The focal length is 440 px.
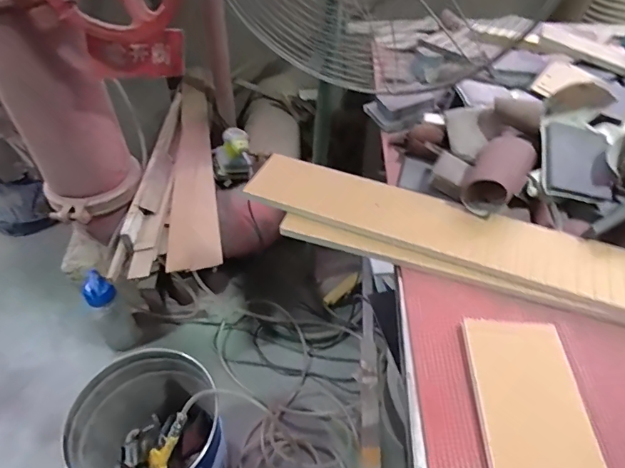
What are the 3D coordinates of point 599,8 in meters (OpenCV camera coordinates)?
(0.859, -0.676, 1.329)

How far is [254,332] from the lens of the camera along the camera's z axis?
1376mm

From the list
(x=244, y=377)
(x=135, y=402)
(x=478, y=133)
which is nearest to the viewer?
(x=478, y=133)

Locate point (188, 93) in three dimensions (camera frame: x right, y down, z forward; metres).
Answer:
(-0.430, -0.489, 1.542)

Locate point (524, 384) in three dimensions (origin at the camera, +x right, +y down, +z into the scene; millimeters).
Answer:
(248, 175, 519)

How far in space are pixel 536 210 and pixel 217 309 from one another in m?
1.018

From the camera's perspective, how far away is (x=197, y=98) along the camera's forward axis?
1.513 m

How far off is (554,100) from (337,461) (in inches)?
36.08

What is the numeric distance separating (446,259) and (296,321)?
0.813 metres

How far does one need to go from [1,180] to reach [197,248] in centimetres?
86.1

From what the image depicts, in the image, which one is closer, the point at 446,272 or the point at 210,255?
the point at 446,272

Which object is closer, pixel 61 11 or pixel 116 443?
pixel 61 11

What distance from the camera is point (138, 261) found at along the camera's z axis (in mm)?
1030

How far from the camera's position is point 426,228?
2.227ft

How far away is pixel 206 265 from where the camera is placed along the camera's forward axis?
1.041m

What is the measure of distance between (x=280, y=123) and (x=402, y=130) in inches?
31.24

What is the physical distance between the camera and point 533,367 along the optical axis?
52.6 centimetres

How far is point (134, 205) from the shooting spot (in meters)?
1.116

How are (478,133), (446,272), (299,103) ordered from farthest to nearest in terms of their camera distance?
(299,103) → (478,133) → (446,272)

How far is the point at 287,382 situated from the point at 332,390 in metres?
0.128

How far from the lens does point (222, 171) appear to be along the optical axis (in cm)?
125.2

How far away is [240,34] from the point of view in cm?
155.6

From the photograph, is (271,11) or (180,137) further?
(180,137)
